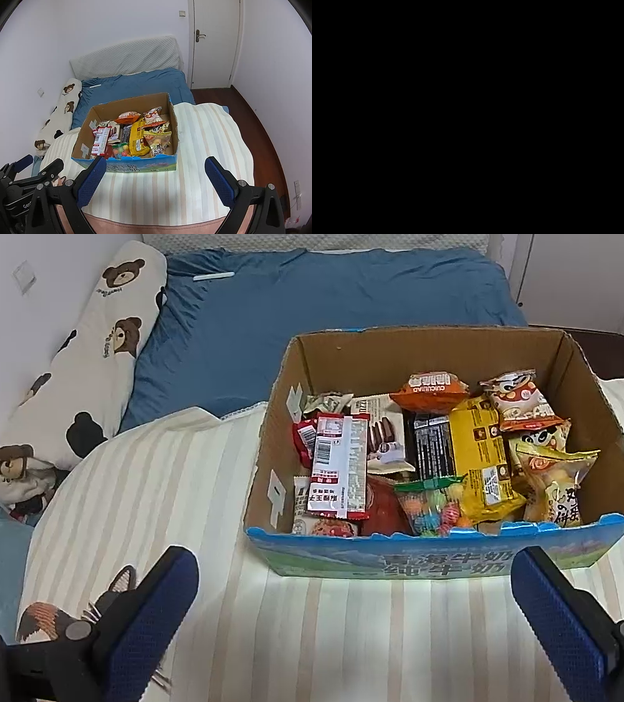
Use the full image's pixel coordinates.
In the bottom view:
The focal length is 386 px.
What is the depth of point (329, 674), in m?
0.282
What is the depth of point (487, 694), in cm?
26.4
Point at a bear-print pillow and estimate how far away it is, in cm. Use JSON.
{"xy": [95, 362], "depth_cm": 87.7}
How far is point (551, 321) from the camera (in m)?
1.730
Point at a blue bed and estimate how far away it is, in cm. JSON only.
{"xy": [338, 300], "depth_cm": 120.0}
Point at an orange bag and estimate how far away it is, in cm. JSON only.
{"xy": [428, 389], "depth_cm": 39.2}
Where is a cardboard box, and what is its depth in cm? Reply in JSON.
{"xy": [586, 413], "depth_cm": 33.3}
